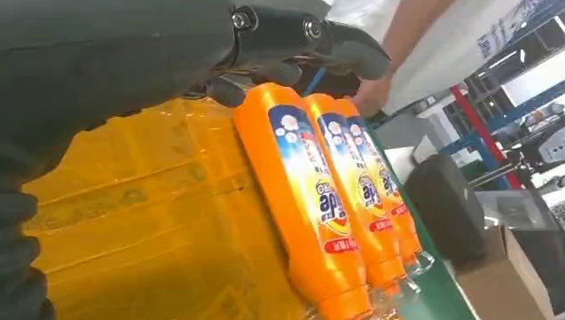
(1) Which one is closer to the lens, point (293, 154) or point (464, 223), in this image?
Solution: point (293, 154)
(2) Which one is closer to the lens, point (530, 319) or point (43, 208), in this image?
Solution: point (43, 208)
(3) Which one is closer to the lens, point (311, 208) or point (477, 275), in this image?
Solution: point (311, 208)
